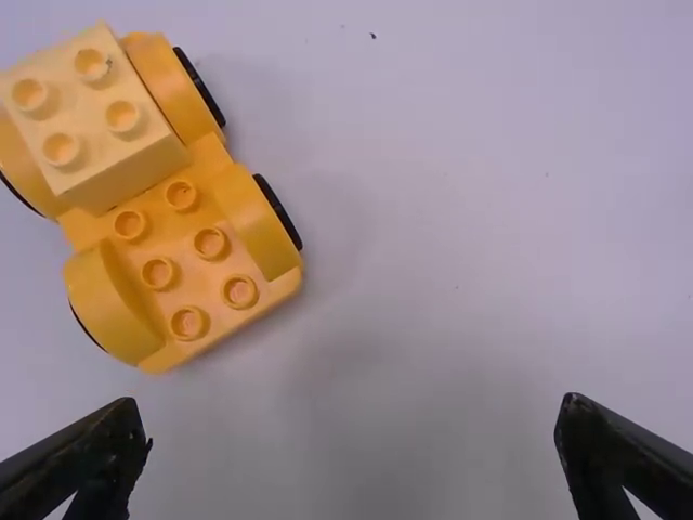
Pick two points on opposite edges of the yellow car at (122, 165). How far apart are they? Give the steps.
Physical size ≈ 8.6 cm
Endpoints: (52, 47), (224, 337)
Size in the image = √((224 − 52)² + (337 − 47)²) = 337 px
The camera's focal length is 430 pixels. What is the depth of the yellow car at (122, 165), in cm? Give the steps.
Distance = focal length × physical size ÷ size in the image = 430 × 8.6 ÷ 337 = 11.0 cm
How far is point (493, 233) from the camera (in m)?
0.144
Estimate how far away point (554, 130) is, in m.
0.151
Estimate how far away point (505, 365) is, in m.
0.136
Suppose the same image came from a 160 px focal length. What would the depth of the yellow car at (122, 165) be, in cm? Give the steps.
Distance = focal length × physical size ÷ size in the image = 160 × 8.6 ÷ 337 = 4.1 cm
